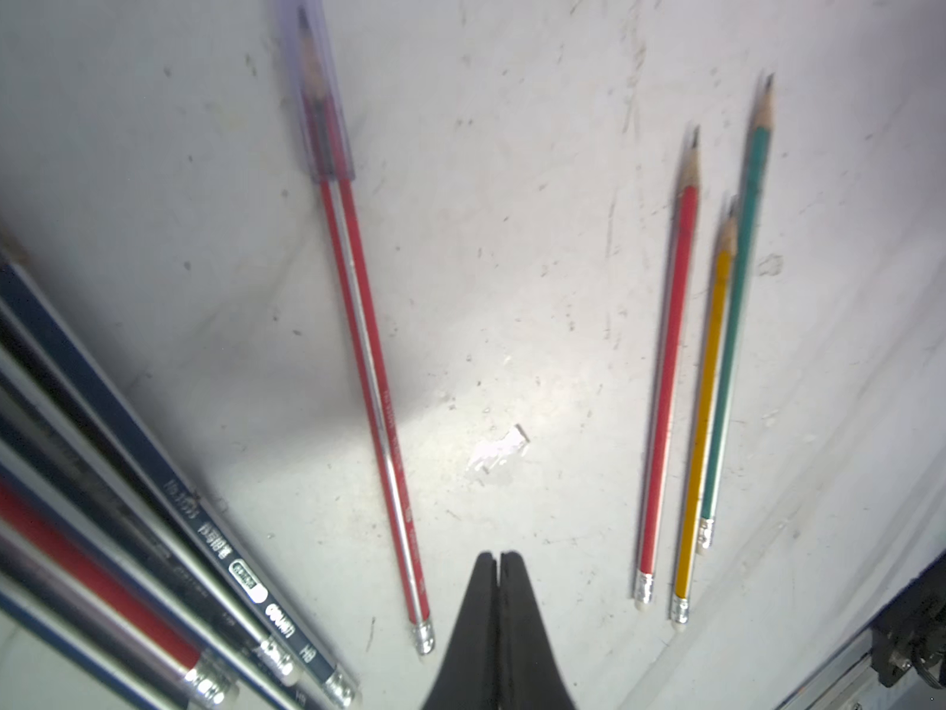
Estimate the left/right move needed to align the gripper with the red pencil at (x=688, y=181). Give it in millimetres. -> right 65
Which is the shorter reach from the fingertips, the yellow pencil at (x=728, y=235) or the green pencil at (x=763, y=114)? -> yellow pencil
Checking: how far is the red pencil at (x=688, y=181) from my camera right now? Give it in millimetres. Leave out the unit. -> 142
